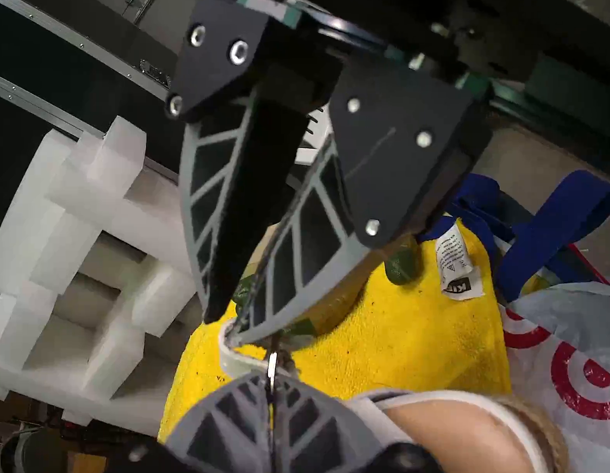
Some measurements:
Seen from the camera, point (x=143, y=264) lies further off than point (x=25, y=340) by about 8.7 in.
Point (x=560, y=81) lies at roughly 2.6 in from the camera.
Checking point (x=215, y=361) against point (x=54, y=170), the one with less depth is point (x=215, y=361).
The range from the camera to point (x=329, y=456) is 2.8 in.
Point (x=530, y=153) has a depth from the camera of 46.1 in.
